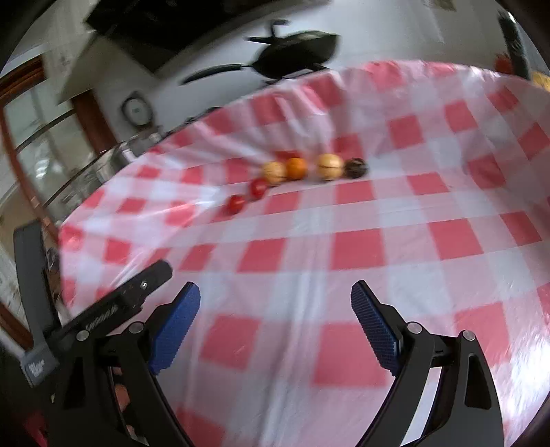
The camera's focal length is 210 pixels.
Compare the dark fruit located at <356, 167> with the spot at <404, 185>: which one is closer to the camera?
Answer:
The spot at <404, 185>.
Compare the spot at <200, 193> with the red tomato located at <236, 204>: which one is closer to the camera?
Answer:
The red tomato located at <236, 204>.
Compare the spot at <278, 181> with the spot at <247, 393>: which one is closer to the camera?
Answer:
The spot at <247, 393>.
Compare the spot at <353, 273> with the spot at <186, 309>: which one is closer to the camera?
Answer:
The spot at <186, 309>.
